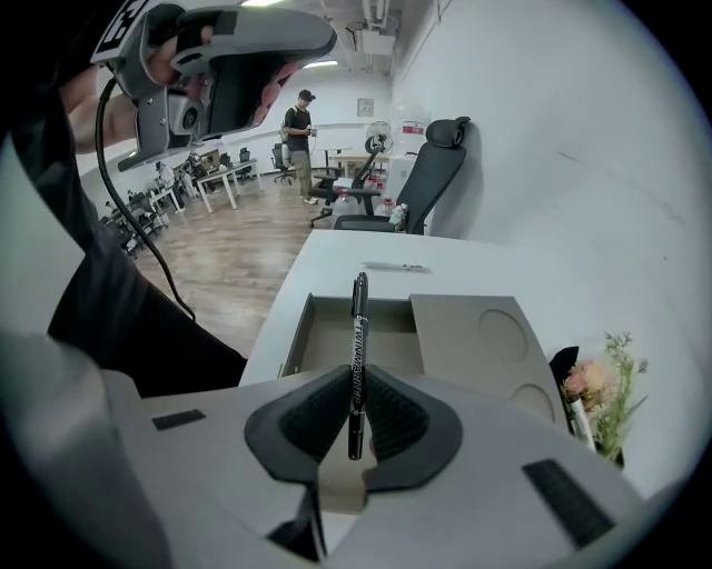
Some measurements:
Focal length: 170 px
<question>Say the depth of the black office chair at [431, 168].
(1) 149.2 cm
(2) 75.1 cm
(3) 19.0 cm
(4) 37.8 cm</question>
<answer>2</answer>
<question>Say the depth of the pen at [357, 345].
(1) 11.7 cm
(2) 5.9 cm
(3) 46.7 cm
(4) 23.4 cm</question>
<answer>1</answer>
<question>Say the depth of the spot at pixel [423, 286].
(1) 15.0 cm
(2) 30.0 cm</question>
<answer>2</answer>
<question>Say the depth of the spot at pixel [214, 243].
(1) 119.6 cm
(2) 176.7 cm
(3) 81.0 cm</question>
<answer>2</answer>
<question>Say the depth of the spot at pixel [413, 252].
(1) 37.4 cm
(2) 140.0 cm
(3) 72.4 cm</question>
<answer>1</answer>
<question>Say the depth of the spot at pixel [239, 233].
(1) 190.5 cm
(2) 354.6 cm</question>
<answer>1</answer>
